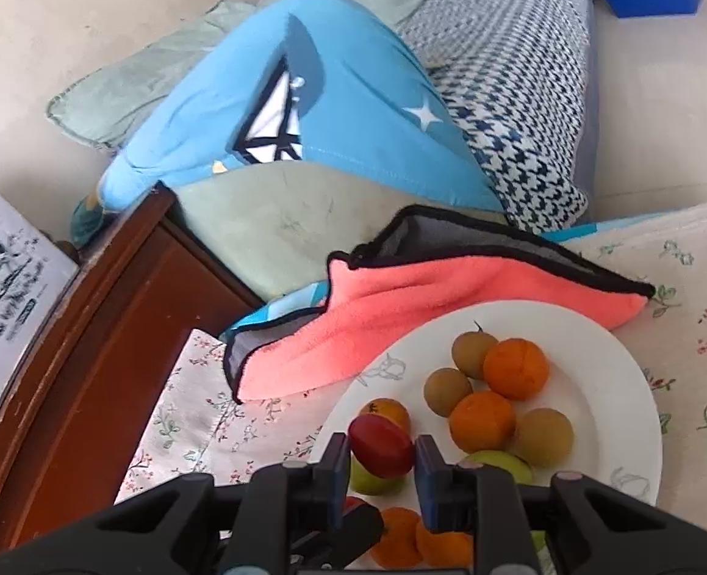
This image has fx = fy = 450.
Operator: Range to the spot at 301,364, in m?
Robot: 0.342
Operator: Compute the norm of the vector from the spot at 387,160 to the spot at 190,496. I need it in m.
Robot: 0.283
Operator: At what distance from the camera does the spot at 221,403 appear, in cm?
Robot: 42.4
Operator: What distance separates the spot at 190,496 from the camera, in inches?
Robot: 3.0
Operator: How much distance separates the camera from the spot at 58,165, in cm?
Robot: 68.5
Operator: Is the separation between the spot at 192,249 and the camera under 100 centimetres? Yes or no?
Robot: Yes
